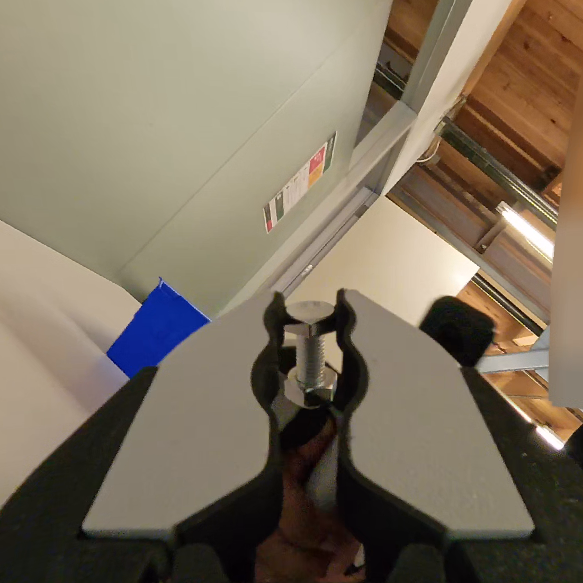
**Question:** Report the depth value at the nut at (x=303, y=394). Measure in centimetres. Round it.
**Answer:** 16cm.

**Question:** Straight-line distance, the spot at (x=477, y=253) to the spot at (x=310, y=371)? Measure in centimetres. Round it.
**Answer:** 383cm.

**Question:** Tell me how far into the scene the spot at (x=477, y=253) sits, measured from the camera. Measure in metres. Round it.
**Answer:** 3.62m.

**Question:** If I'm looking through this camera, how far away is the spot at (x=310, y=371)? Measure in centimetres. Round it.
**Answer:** 15cm.

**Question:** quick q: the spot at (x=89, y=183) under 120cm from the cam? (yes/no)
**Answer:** Yes.

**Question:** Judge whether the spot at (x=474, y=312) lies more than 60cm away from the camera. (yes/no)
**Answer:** No.

